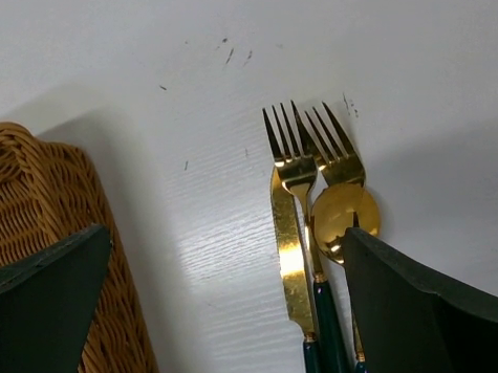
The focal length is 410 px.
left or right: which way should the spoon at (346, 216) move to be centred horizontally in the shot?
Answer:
Left.
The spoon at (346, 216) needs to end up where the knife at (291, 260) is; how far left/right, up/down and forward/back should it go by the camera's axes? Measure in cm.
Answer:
Left by 3 cm, down by 3 cm, forward by 2 cm.
